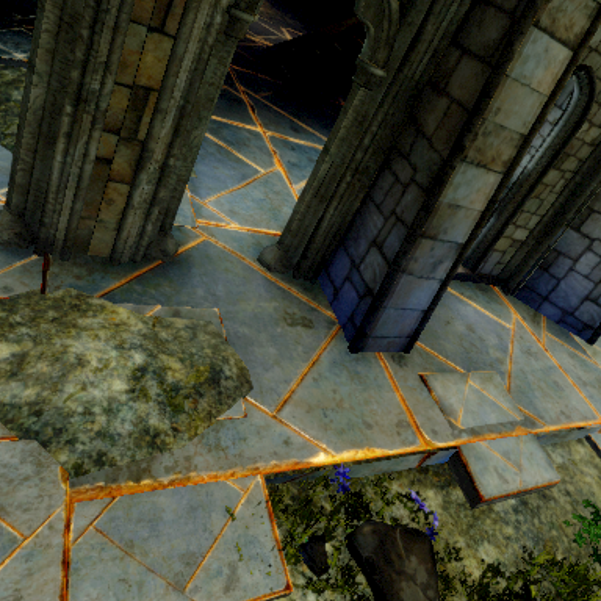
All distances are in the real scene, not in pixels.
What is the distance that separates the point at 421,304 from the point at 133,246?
2559 mm

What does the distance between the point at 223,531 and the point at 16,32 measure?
6.02 metres

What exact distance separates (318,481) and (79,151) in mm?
2824

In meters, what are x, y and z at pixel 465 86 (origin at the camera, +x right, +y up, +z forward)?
(1.28, 1.65, 3.57)

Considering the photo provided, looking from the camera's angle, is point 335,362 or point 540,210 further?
point 540,210

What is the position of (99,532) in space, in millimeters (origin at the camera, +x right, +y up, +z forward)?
(-993, -1162, 2906)

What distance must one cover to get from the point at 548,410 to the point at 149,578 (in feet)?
13.6

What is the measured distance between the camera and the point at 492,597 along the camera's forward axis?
359 centimetres

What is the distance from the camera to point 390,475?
4.06m

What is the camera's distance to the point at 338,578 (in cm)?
332

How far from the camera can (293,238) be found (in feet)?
16.3

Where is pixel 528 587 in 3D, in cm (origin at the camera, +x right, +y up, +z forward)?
(167, -205, 369)

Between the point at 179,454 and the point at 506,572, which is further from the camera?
the point at 506,572

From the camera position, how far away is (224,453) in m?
3.47

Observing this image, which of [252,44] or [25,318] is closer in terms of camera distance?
[25,318]

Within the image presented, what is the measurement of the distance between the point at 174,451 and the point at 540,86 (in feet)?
12.0

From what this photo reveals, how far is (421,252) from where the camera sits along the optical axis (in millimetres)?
4189

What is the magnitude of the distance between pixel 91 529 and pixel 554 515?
3.74 metres

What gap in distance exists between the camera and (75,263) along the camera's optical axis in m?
4.18

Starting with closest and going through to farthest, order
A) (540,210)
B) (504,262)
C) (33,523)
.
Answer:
(33,523) → (540,210) → (504,262)

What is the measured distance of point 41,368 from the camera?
3.33 meters

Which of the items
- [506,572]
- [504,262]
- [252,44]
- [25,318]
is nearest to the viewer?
[25,318]

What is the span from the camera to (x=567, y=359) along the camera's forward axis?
6.21 meters
